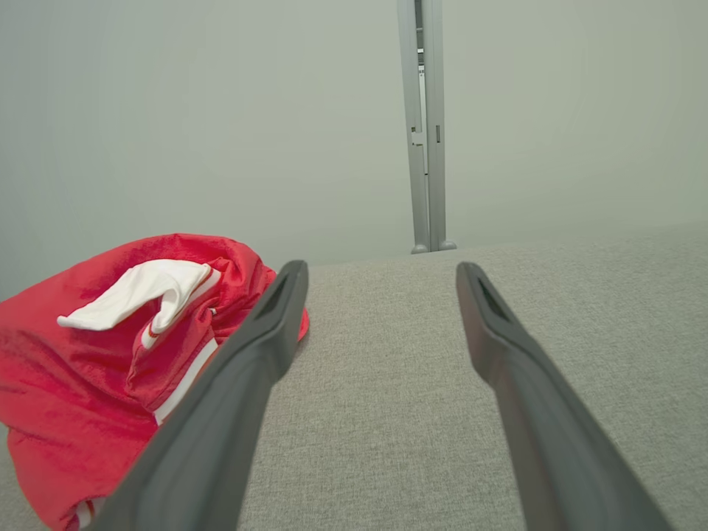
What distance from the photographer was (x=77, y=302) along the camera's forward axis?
28.5cm

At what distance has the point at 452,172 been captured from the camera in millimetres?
759

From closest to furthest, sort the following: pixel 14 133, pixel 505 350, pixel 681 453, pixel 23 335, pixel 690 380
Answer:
pixel 505 350, pixel 681 453, pixel 690 380, pixel 23 335, pixel 14 133

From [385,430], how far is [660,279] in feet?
1.082

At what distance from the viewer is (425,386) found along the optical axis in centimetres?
28.1

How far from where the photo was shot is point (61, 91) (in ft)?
2.184

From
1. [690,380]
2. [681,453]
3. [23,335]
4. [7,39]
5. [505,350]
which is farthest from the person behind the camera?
[7,39]

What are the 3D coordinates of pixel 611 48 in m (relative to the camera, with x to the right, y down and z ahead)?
(0.506, -0.428, 0.657)

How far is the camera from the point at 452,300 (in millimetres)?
376

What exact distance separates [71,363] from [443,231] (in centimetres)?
70.9

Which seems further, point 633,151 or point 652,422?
point 633,151

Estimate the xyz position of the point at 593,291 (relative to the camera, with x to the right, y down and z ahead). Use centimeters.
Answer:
(24.3, 2.7, 35.4)

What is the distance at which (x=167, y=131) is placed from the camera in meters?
0.705

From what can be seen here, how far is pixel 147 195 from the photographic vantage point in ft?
2.491

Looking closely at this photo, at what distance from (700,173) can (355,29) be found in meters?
0.845

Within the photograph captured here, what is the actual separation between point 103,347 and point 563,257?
18.60 inches

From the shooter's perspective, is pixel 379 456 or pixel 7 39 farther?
pixel 7 39

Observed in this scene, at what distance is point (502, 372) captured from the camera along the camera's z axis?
7.8 centimetres

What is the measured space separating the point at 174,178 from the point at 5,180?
34.6 centimetres

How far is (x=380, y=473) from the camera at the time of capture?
0.753 ft

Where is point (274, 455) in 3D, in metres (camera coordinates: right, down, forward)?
(-0.054, 0.130, 0.252)

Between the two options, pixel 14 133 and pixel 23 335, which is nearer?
pixel 23 335

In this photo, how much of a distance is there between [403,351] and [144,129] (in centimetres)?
68.3
